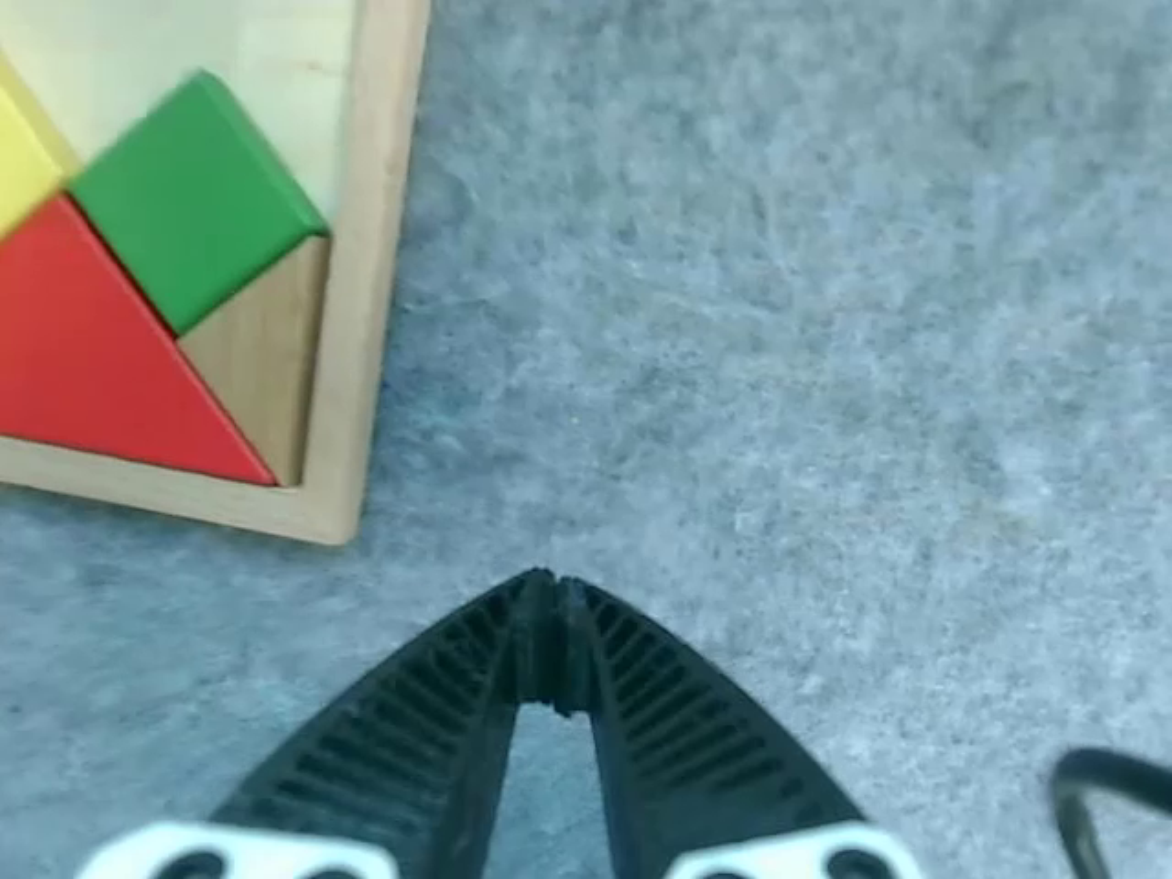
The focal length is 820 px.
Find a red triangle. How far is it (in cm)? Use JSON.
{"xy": [96, 379], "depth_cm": 16.0}
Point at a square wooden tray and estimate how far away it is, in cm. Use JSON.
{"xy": [315, 511], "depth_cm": 16.1}
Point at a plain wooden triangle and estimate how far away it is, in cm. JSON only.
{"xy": [253, 348], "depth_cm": 15.8}
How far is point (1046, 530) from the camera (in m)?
0.159
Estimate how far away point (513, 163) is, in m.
0.159
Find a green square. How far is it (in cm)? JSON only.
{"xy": [193, 196], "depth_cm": 15.3}
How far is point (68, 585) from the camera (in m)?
0.177
